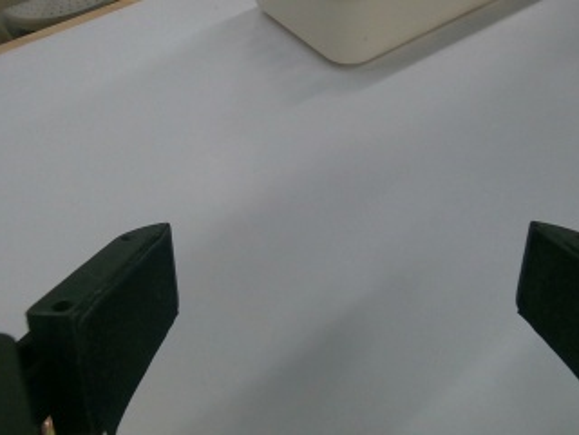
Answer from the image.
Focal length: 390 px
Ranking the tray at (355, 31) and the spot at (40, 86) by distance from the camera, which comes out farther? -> The spot at (40, 86)
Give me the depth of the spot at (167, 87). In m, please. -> 0.268 m
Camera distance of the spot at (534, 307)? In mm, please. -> 88 mm
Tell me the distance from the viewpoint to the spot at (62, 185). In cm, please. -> 22.3 cm
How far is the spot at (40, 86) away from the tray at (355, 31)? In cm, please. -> 22.8 cm
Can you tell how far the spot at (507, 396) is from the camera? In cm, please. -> 13.1 cm
